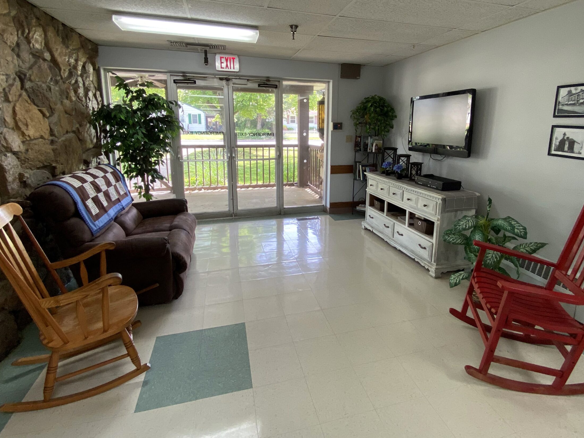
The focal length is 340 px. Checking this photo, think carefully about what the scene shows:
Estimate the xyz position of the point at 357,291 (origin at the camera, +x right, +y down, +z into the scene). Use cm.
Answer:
(58, 63, 299)

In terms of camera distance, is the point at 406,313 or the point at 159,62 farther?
the point at 159,62

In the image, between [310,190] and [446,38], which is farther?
[310,190]

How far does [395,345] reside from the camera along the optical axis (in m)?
2.24

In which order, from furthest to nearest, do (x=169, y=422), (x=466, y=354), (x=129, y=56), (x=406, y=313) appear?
(x=129, y=56) > (x=406, y=313) > (x=466, y=354) > (x=169, y=422)

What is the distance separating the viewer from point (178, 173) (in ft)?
16.5

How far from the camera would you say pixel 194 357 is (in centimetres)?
219

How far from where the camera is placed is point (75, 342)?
1793mm

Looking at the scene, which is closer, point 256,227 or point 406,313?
point 406,313

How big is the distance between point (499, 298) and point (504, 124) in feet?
6.08

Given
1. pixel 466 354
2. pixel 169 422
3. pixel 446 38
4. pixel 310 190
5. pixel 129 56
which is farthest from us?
pixel 310 190

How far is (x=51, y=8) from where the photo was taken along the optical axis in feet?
9.66

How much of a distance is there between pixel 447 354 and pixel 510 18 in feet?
9.20

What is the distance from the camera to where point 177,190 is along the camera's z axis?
16.8 ft

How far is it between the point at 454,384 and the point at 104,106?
13.7 feet

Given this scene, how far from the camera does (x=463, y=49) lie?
11.6 ft

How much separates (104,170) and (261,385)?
8.56 ft

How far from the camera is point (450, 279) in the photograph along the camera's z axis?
269 centimetres

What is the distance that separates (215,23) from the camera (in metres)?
3.25

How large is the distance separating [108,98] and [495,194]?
474 centimetres

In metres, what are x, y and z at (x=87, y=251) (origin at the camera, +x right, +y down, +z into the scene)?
(-1.31, 0.21, 2.29)

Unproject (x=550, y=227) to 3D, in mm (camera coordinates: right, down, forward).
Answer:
(2092, 67, 2672)

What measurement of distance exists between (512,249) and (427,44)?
261 cm
